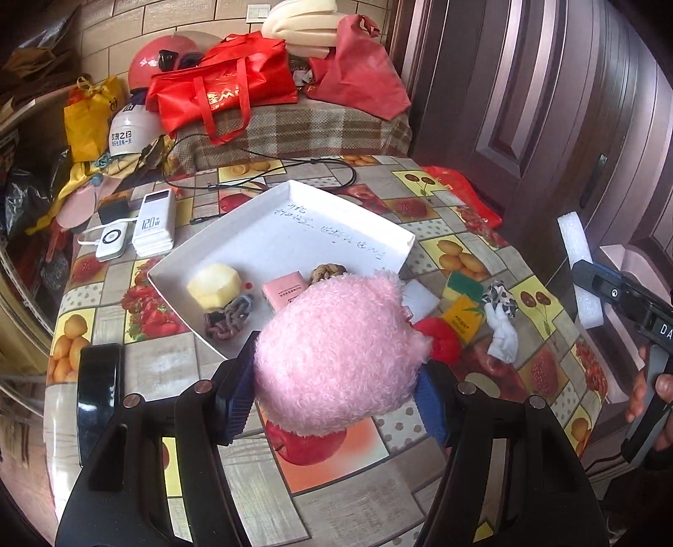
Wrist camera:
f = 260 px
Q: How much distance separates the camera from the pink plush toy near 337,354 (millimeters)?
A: Looks like 83 millimeters.
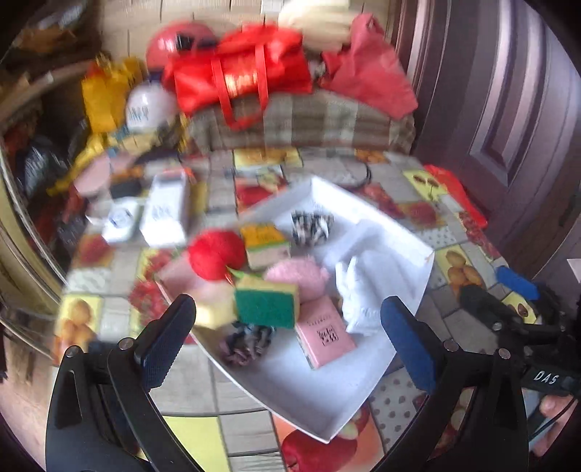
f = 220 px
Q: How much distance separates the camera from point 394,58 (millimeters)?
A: Looks like 470 millimeters.
